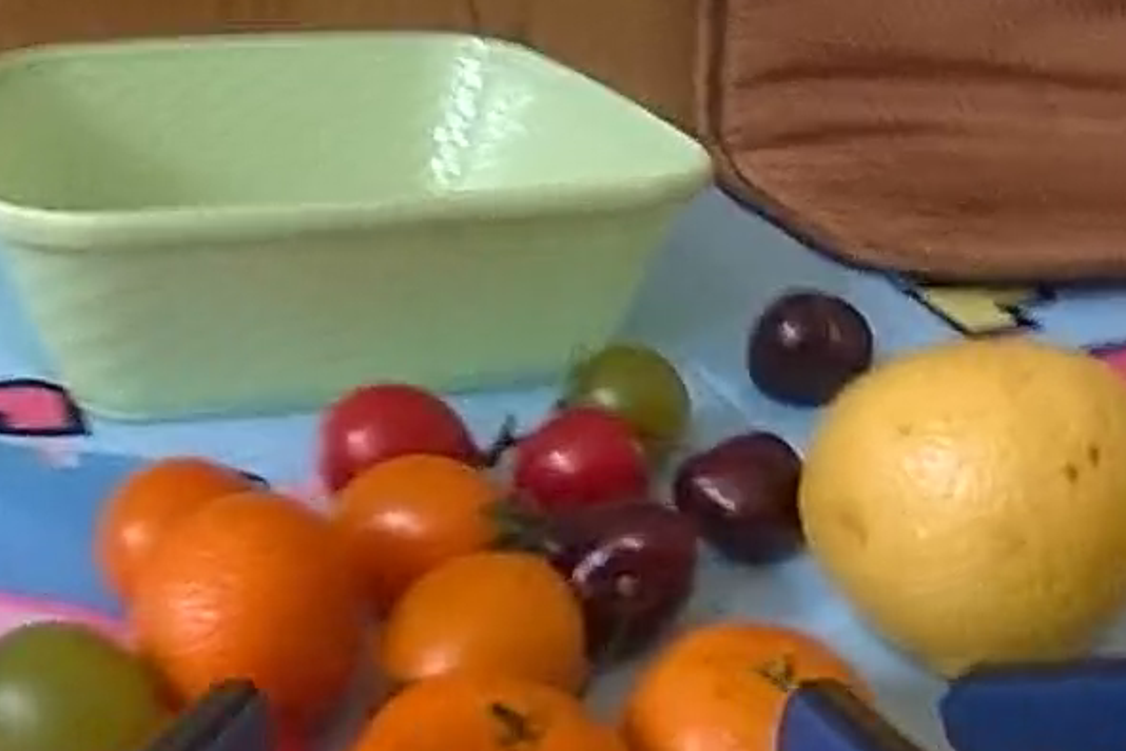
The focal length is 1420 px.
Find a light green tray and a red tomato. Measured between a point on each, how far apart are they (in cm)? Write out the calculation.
Light green tray: at (223, 221), depth ≈ 27.3 cm
Red tomato: at (381, 419), depth ≈ 26.6 cm
Offset in the image plane ≈ 5.0 cm
Depth offset = 27.3 − 26.6 = 0.7 cm
Straight-line distance = √(offset in the image plane² + depth offset²) = √(5.0² + 0.7²) = 5.0 cm
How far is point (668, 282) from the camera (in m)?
0.409
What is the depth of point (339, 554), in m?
0.218
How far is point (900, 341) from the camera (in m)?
0.373
